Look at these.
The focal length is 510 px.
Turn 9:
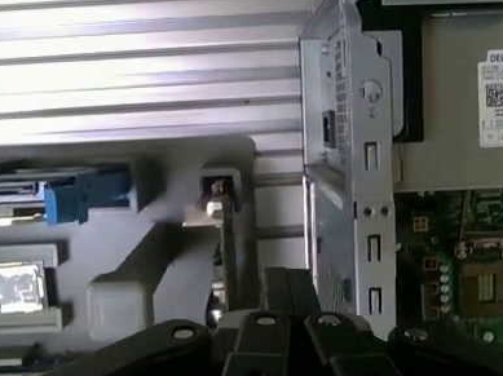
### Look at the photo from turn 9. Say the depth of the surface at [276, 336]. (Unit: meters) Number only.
0.112

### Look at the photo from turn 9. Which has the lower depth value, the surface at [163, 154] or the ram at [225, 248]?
ram at [225, 248]

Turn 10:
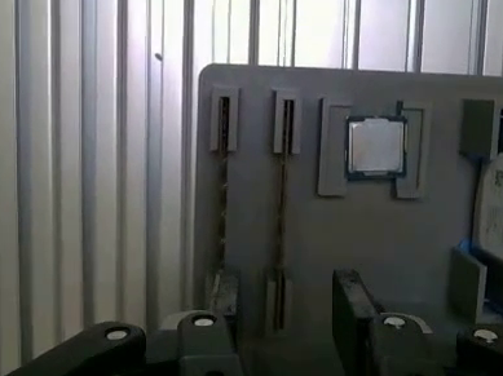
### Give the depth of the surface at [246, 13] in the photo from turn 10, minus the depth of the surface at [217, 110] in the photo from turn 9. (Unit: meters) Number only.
-0.074

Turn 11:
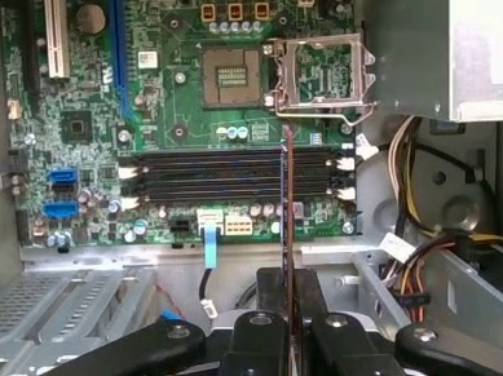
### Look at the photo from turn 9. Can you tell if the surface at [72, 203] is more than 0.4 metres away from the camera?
no

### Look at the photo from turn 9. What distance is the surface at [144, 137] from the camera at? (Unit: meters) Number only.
0.376

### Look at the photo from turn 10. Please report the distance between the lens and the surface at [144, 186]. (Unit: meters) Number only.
0.317

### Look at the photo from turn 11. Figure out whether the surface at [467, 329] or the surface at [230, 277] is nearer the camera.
surface at [467, 329]

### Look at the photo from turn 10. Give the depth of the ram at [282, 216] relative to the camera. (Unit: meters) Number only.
0.312

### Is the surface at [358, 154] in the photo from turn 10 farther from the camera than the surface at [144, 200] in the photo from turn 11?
no

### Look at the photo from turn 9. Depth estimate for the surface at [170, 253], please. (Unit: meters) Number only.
0.376

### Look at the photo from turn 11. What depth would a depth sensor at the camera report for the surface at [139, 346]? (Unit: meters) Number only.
0.107

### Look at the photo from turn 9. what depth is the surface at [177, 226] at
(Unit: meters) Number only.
0.378

